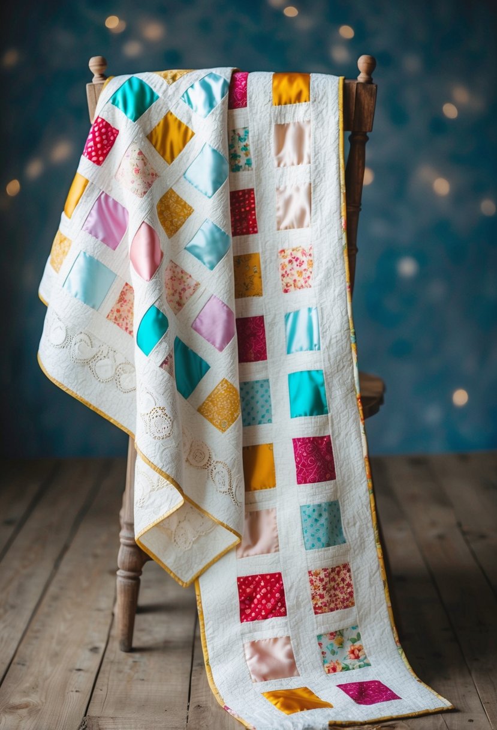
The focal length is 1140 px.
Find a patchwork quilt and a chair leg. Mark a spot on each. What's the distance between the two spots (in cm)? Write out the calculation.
Patchwork quilt: pixel (237, 379), depth ~ 174.2 cm
Chair leg: pixel (127, 561), depth ~ 185.6 cm
Difference across the image ~ 34.7 cm
Depth difference = 185.6 - 174.2 = 11.4 cm
Total distance = sqrt(difference across the image**2 + depth difference**2) = sqrt(34.7**2 + 11.4**2) = 36.5 cm
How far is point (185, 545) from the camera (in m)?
1.794
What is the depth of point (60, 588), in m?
2.122
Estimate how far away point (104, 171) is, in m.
1.722
